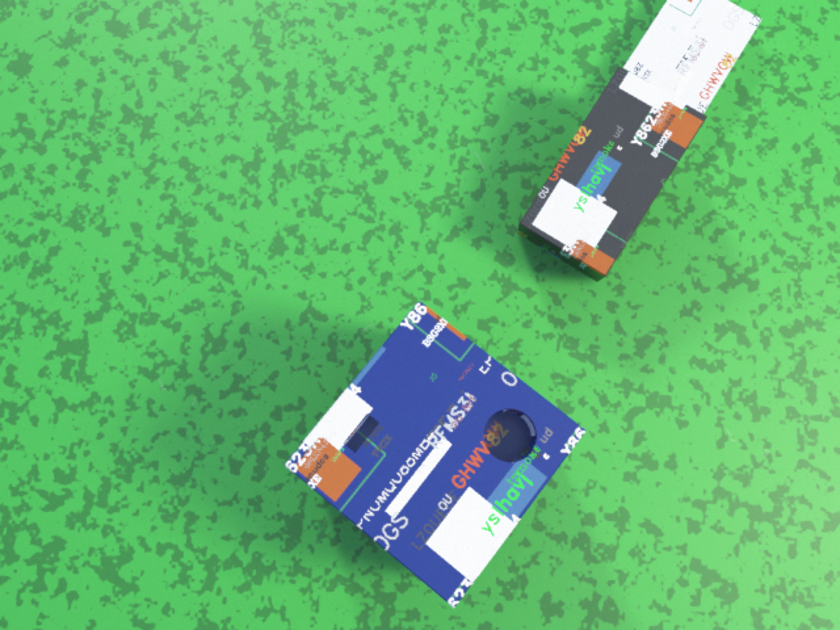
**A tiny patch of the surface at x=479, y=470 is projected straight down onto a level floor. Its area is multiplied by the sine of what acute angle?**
approximately 90 deg

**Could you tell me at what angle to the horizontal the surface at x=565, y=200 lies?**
approximately 11 deg

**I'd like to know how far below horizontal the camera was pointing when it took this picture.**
approximately 78 deg

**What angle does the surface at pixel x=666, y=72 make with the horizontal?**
approximately 0 deg

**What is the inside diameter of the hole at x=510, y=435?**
approximately 2cm

